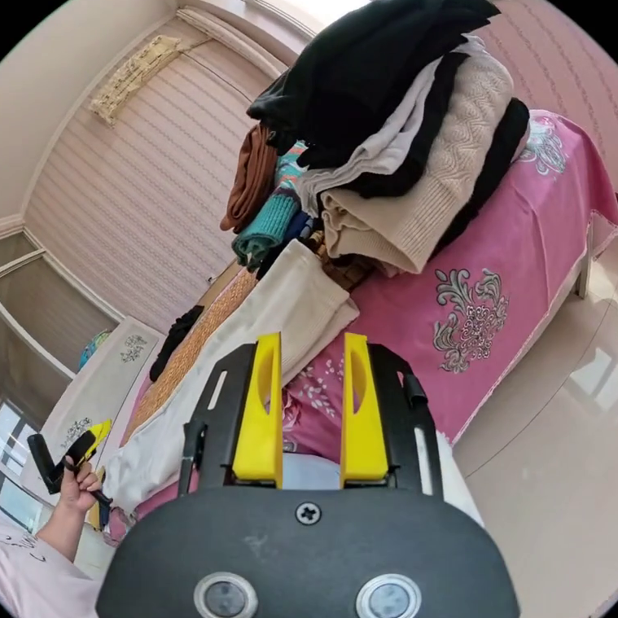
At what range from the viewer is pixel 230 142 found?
1690 millimetres

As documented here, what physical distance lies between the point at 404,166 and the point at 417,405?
0.184 meters

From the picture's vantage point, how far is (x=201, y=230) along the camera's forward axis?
6.486ft

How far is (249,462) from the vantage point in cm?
5.6

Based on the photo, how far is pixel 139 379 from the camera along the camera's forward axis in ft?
5.390

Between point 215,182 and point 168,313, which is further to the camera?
point 168,313

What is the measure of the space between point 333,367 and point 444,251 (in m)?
0.188

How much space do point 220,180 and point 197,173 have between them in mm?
221

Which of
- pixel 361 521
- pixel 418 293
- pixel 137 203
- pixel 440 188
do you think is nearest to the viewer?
pixel 361 521

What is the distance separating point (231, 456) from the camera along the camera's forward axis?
2.26 inches

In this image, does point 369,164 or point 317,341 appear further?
point 317,341

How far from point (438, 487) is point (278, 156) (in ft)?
2.100

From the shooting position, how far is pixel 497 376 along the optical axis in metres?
0.304

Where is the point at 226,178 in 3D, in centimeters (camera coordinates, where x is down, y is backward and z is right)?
(-118.7, -183.6, -73.5)

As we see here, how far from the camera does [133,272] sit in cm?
191.7

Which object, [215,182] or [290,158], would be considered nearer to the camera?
[290,158]

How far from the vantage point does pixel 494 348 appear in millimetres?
282

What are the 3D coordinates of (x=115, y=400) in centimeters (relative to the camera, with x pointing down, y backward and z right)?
(65.8, -131.2, -152.1)

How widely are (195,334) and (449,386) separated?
3.529 feet

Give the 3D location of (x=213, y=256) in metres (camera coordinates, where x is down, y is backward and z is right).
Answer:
(-0.522, -2.121, -0.929)

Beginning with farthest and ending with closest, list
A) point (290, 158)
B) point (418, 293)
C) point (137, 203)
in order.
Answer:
point (137, 203) → point (290, 158) → point (418, 293)

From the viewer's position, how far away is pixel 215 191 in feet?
6.092

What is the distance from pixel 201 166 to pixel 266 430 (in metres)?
2.305
